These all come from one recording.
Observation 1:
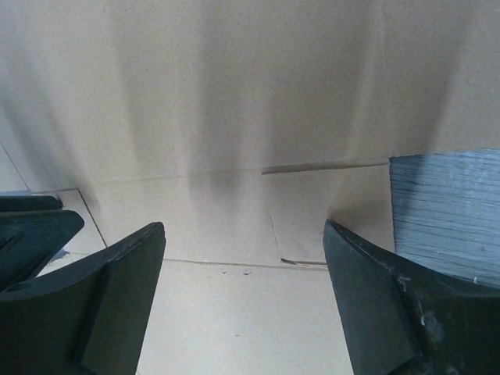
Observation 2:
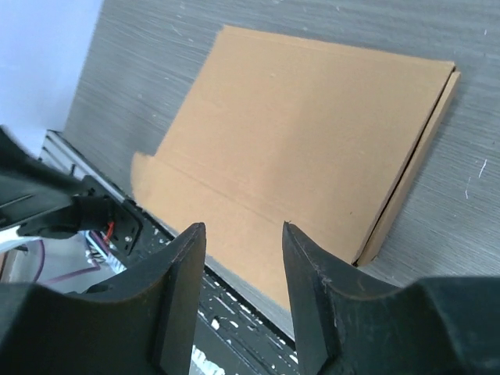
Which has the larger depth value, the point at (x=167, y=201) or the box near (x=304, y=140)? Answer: the point at (x=167, y=201)
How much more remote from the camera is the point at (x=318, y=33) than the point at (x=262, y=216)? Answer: 8.5 cm
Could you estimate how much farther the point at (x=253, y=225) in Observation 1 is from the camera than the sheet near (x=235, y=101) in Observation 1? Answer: 2.9 cm
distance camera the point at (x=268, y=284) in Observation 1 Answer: 18.2 cm
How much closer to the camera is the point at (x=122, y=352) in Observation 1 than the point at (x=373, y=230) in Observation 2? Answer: 15.8 cm
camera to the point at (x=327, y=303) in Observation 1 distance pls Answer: 17.1 cm
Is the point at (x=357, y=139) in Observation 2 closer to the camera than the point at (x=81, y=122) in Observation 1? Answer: no
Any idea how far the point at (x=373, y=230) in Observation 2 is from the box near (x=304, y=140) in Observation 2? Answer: 10.2 cm
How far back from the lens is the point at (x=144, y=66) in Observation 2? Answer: 54.7 cm
